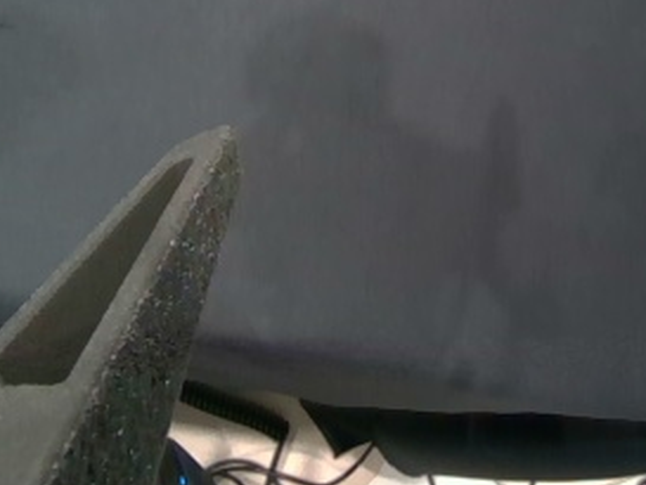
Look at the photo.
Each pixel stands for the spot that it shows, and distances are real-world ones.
- d(the spot at <375, 190>, the spot at <308, 197>): 0.029 m
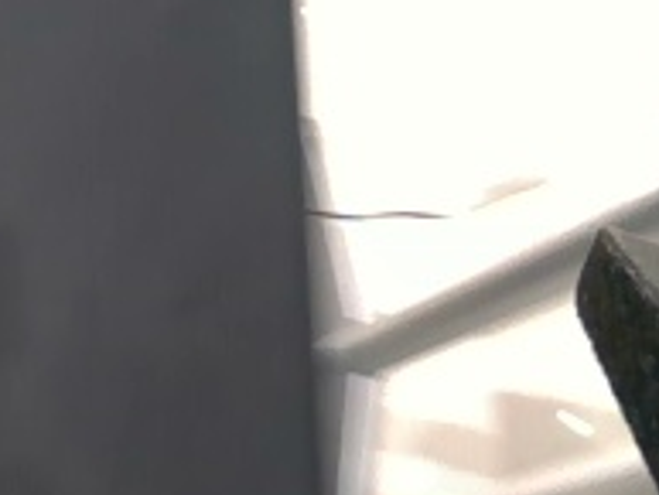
- d(the spot at <227, 394>, the spot at <496, 298>): 0.570 m
